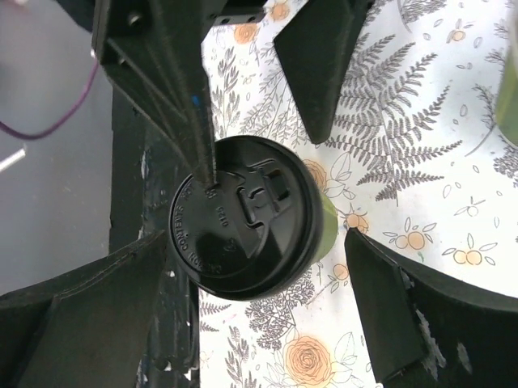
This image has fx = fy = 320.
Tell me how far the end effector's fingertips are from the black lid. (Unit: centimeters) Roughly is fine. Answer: 1 cm
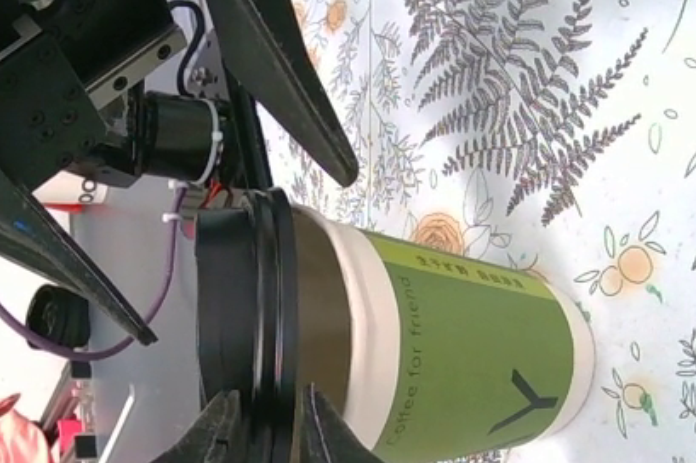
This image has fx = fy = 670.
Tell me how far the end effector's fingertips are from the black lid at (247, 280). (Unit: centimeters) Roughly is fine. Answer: 3 cm
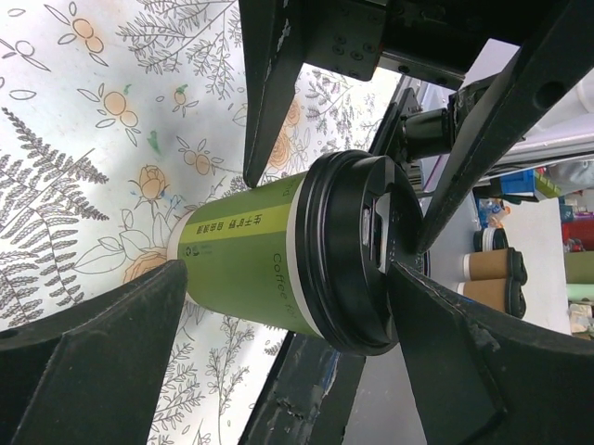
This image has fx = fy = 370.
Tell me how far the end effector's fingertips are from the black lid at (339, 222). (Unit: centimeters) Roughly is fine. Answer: 3 cm
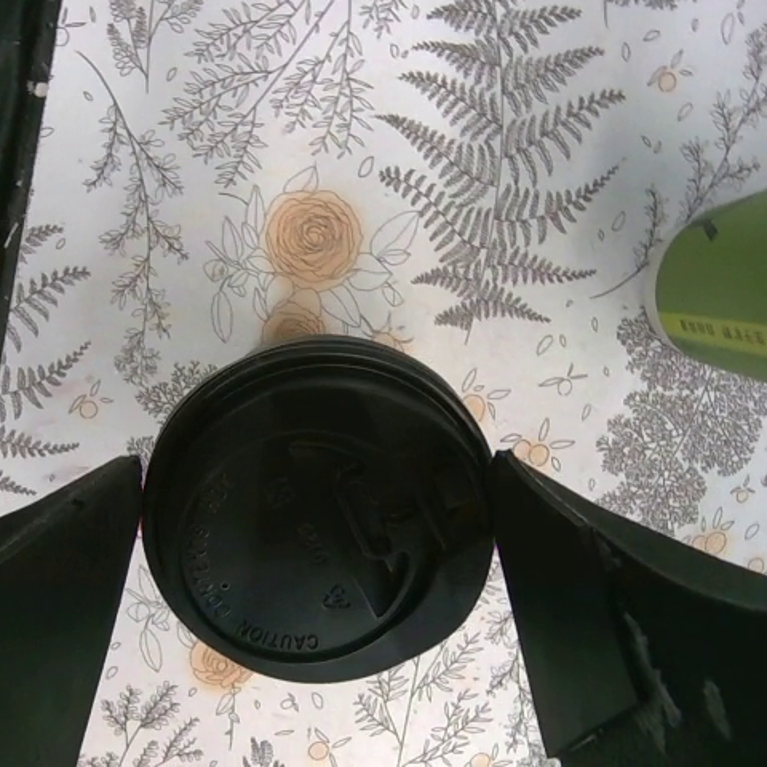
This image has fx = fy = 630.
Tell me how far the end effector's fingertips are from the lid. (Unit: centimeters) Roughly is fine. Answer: 1 cm
